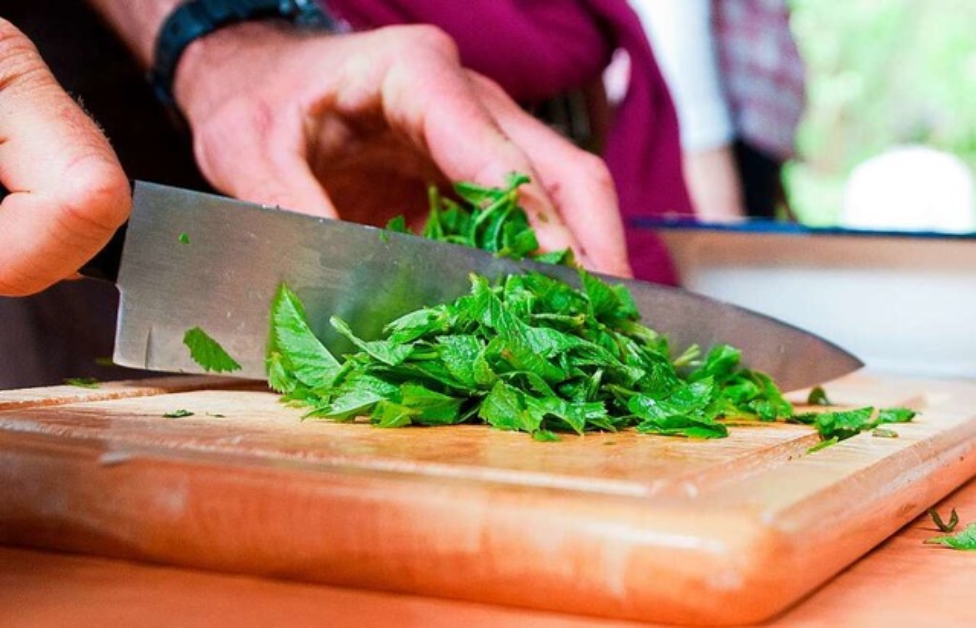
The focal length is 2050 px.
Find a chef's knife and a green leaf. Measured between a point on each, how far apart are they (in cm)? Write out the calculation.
Chef's knife: at (363, 285), depth: about 56.4 cm
Green leaf: at (296, 346), depth: about 55.3 cm
Gap across the image: about 2.4 cm
Depth gap = 56.4 - 55.3 = 1.1 cm
Total distance = sqrt(gap across the image^2 + depth gap^2) = sqrt(2.4^2 + 1.1^2) = 2.6 cm
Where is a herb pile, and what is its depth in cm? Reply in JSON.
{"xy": [520, 351], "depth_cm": 52.3}
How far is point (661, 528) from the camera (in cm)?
42.8
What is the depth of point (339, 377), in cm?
53.8
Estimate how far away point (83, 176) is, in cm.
46.3
